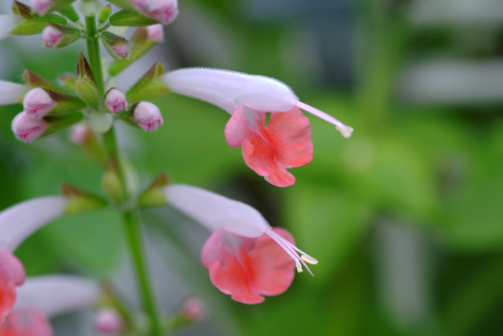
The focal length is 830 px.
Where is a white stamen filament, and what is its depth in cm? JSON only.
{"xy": [327, 118], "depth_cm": 12.2}
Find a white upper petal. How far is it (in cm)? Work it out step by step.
Pixel: (231, 90)
Endpoints: (160, 79), (297, 99)
Span in pixels = √((297 − 160)² + (99 − 79)²) = 138 px
Real span ≈ 2.0 cm
Depth = focal length × real span ÷ span in pixels = 830 × 2.0 ÷ 138 = 12.0 cm
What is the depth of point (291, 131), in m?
0.120
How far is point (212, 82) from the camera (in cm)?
12.4
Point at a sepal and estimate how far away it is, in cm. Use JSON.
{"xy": [86, 83], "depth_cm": 11.8}
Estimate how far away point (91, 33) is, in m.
0.118
